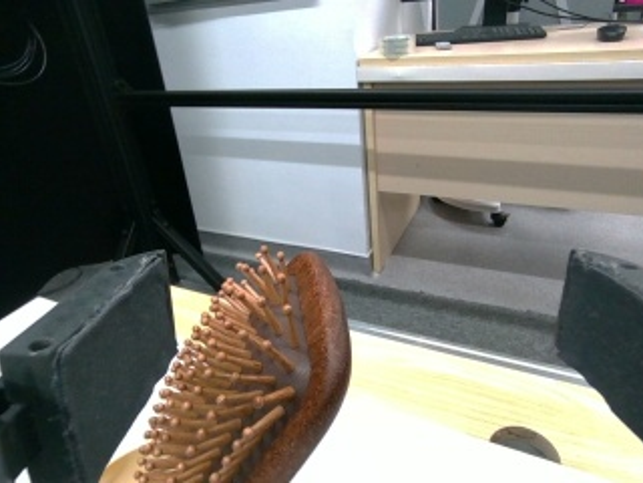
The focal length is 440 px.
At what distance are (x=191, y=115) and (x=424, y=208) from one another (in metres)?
1.070

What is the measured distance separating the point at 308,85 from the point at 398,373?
3.592 feet

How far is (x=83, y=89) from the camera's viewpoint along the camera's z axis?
1350mm

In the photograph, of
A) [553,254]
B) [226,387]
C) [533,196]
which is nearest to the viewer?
[226,387]

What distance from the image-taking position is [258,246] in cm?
172.8

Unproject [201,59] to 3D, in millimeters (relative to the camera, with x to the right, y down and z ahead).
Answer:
(-391, -596, 1428)

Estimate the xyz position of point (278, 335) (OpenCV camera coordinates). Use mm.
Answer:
(-14, 29, 138)

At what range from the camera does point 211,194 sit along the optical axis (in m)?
1.702

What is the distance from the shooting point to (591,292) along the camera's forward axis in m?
0.085

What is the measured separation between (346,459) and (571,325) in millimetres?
264

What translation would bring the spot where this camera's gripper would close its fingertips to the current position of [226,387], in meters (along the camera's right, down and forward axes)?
(-0.037, 0.035, 0.013)

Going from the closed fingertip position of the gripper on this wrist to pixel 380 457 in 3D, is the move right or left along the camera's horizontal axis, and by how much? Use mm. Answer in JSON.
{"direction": "right", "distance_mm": 32}

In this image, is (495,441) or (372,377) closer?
(495,441)

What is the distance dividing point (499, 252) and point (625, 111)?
912 mm

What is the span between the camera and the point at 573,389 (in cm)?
36.7

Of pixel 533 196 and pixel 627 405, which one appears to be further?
pixel 533 196

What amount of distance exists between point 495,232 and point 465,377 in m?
1.484

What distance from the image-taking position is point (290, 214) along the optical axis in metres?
1.597

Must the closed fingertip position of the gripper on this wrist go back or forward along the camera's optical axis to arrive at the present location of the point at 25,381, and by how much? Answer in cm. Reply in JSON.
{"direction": "back", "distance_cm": 5.1}

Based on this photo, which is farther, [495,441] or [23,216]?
[23,216]

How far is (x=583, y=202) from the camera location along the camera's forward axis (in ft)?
3.919

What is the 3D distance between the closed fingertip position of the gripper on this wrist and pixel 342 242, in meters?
1.463

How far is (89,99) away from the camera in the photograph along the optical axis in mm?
1342

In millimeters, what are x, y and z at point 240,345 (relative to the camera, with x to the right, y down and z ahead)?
(-26, 33, 138)

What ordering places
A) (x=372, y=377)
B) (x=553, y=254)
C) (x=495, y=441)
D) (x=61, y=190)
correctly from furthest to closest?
(x=553, y=254), (x=61, y=190), (x=372, y=377), (x=495, y=441)

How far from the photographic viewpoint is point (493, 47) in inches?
46.45

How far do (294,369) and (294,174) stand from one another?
1.398 meters
